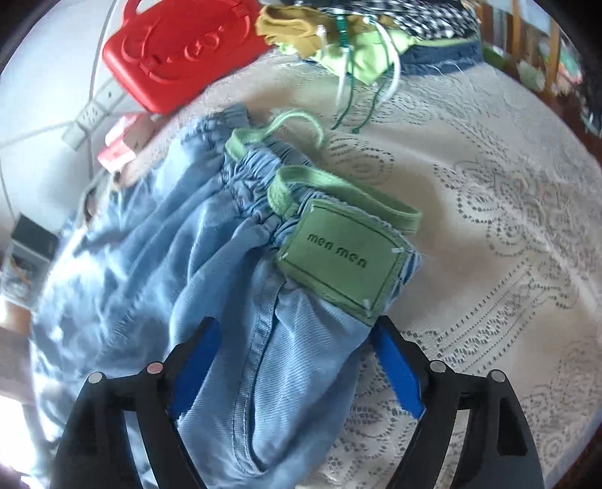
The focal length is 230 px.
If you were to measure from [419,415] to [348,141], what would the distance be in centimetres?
18.7

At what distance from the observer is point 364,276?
10.0 cm

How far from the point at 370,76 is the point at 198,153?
0.621 ft

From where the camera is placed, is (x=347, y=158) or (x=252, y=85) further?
(x=252, y=85)

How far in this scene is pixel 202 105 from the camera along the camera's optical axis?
31.0 centimetres

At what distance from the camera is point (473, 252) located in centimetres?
11.1

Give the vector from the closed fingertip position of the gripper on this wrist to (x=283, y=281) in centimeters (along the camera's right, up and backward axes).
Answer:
(-0.7, 2.5, 1.7)

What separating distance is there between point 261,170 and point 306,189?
0.038 metres

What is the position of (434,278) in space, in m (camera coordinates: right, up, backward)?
(0.079, -0.012, -0.116)

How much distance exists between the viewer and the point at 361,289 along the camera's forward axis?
99 mm

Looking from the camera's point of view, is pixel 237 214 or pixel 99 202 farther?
pixel 99 202

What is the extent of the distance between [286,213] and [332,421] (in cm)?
11.5

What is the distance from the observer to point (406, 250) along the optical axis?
0.326 ft

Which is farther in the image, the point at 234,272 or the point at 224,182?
the point at 224,182

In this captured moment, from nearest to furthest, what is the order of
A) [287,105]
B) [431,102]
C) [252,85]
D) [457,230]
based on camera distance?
[457,230]
[431,102]
[287,105]
[252,85]

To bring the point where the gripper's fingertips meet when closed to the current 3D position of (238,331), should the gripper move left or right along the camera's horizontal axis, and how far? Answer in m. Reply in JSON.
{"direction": "left", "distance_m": 0.031}

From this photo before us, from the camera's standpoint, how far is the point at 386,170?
0.492 feet

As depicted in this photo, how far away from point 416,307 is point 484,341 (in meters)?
0.049

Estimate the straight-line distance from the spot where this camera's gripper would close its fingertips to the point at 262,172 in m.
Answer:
0.096

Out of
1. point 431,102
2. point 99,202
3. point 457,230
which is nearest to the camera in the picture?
point 457,230

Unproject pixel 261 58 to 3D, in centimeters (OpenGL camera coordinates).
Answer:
(-6.9, 39.3, -33.0)

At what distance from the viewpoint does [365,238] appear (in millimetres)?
104

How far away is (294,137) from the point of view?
196mm

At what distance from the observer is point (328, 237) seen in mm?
109

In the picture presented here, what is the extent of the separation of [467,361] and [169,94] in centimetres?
51.8

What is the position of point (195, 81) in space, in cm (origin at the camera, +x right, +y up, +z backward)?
(-18.4, 32.1, -30.4)

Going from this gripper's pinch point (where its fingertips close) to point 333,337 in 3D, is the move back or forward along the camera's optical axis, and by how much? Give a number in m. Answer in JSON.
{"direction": "back", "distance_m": 0.035}
